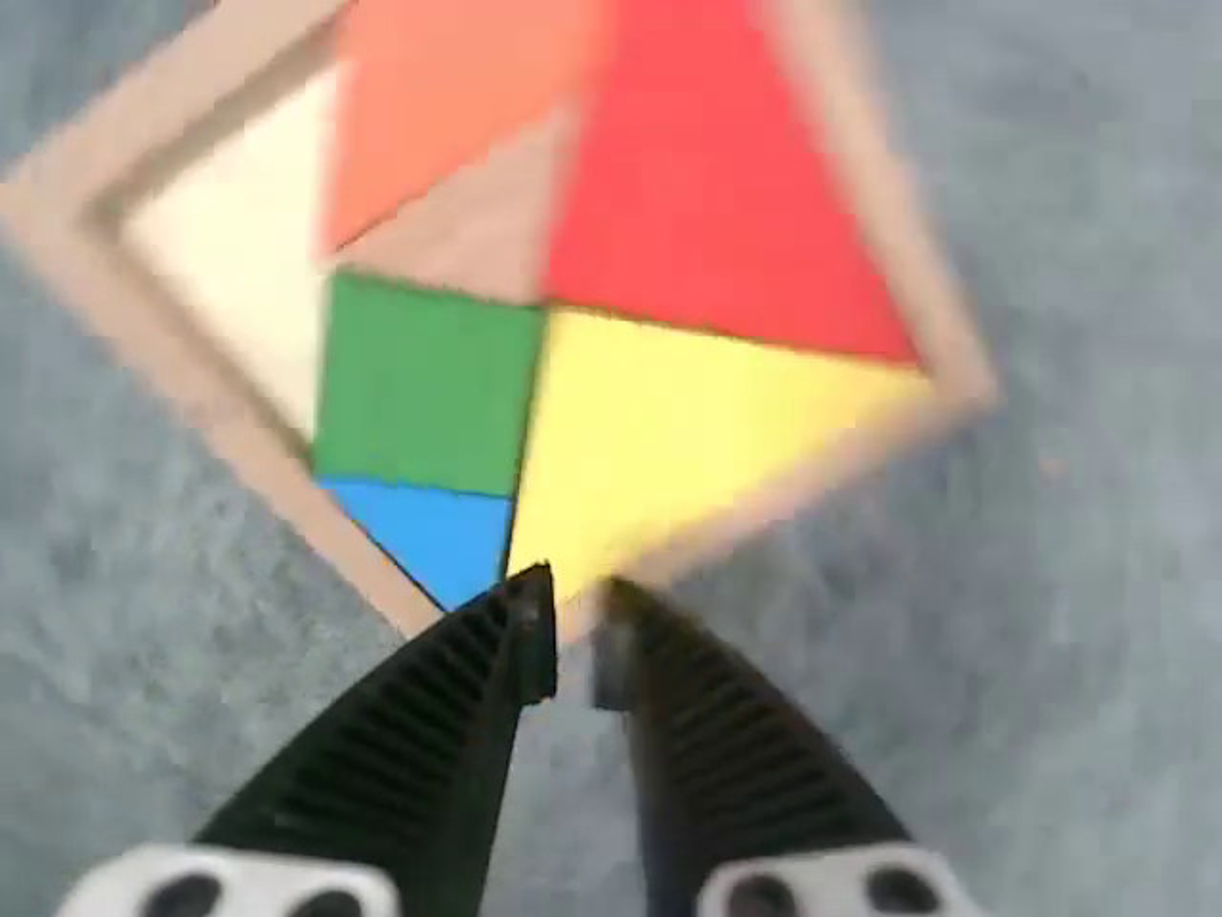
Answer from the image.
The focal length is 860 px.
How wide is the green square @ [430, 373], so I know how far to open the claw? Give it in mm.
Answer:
34
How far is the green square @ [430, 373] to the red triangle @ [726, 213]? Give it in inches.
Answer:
2.2
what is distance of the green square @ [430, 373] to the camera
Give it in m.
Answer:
0.147
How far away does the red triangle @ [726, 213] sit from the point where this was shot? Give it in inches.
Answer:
5.5
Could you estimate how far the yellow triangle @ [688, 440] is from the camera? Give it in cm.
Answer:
16.0
